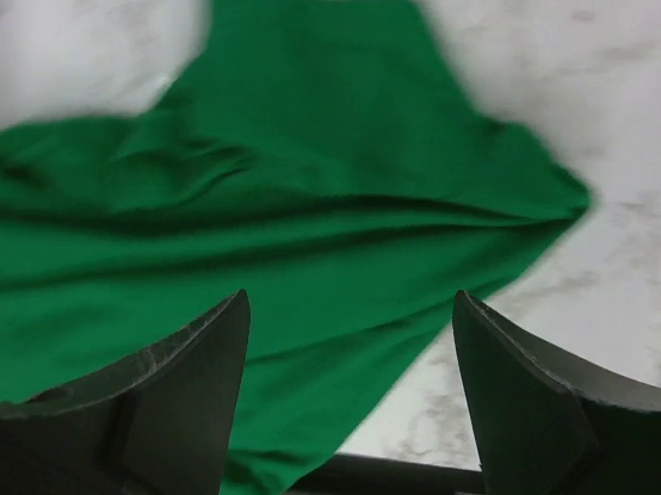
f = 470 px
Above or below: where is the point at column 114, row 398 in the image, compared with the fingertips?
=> below
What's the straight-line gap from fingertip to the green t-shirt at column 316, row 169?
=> 13.8 cm
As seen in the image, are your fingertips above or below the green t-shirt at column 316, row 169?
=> below
